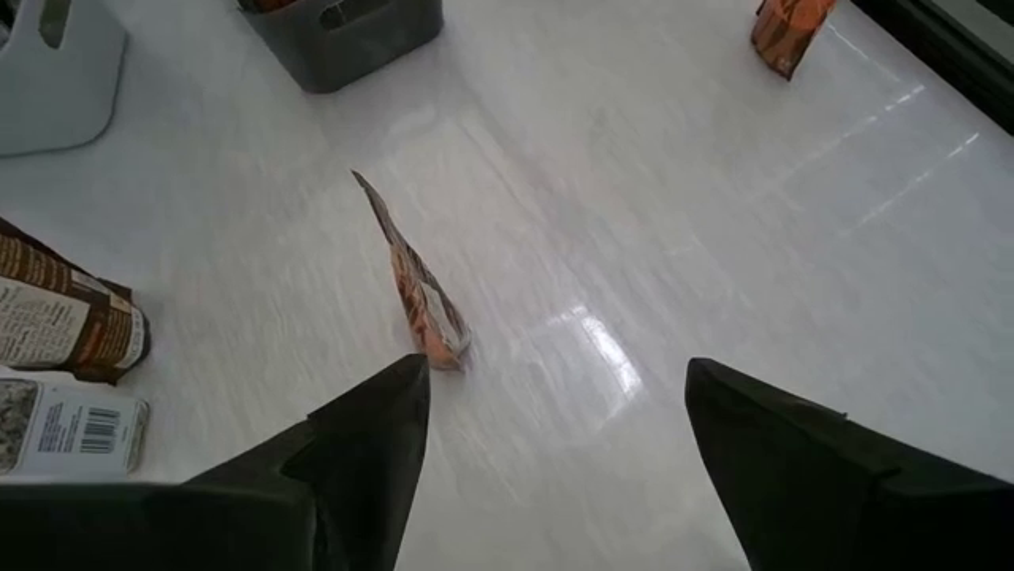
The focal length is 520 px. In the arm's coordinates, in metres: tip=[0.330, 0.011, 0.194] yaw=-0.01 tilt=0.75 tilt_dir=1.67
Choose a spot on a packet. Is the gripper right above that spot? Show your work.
Packet: pixel (441, 335)
Going straight down, the gripper lands at: (566, 451)
Gap right in the picture ≈ -0.060 m
Gap up in the picture ≈ 0.050 m
Picture right, in the arm's axes = (cos(yaw), sin(yaw)) = (cos(-0.01), sin(-0.01)) = (1.000, -0.010)
Picture up, in the arm's axes = (-sin(yaw), cos(yaw)) = (0.010, 1.000)
Move = gap right × picture right + gap up × picture up = -0.060 × (1.000, -0.010) + 0.050 × (0.010, 1.000) = (-0.059, 0.051) m
Goal = tip + move = (0.330, 0.011) + (-0.059, 0.051) = (0.271, 0.062) m
Length of the move = √((-0.059)² + 0.051²) = 0.078 m
Lined up (within 0.02 m)? 0.078 ≥ 0.02, so no
